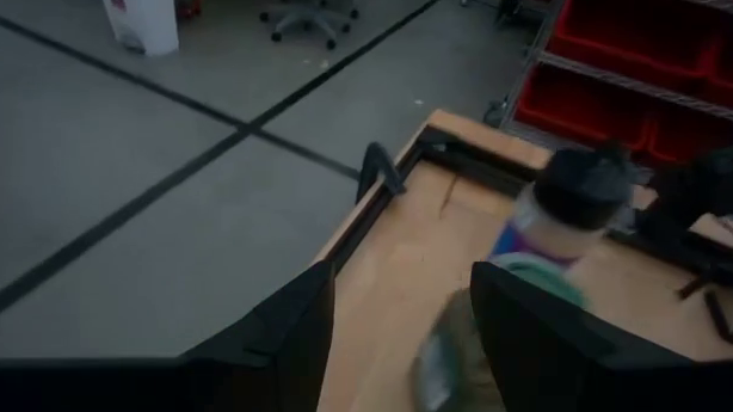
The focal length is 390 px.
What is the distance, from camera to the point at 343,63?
8.835 ft

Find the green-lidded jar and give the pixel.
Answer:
[444, 351]

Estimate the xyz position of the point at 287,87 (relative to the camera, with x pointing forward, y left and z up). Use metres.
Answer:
(2.342, 0.478, 0.712)

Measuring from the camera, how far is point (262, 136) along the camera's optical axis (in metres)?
1.939

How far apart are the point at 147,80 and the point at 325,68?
1069 millimetres

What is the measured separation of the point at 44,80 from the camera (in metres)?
2.003

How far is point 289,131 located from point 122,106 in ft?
2.759

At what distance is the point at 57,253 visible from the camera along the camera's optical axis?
1.282m

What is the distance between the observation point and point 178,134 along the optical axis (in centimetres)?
184.8

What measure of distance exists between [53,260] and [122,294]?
0.279 meters

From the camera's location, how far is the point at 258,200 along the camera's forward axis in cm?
162.0

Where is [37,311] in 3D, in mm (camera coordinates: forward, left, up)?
(1132, 973, -311)

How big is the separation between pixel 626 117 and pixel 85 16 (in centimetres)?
335.4

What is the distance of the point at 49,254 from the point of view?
4.175ft

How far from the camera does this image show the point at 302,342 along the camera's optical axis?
0.234 feet

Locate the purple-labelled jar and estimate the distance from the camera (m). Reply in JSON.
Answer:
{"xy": [571, 198], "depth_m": 0.195}

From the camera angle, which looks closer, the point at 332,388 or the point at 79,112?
the point at 332,388

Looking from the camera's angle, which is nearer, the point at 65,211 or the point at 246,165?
the point at 65,211

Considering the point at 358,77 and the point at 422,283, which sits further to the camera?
the point at 358,77
